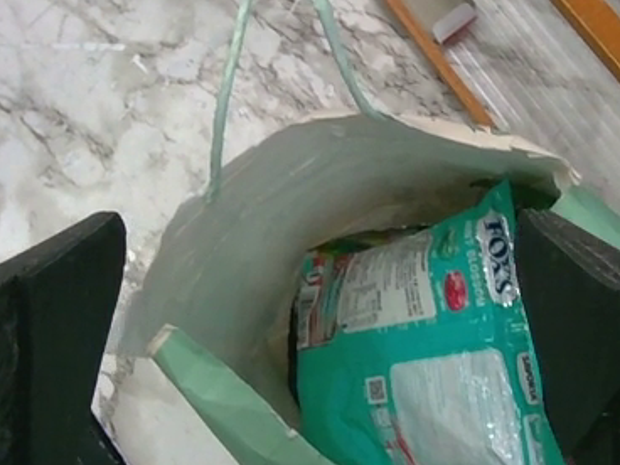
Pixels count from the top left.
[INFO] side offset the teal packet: Right by 4 cm
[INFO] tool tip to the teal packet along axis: 3 cm
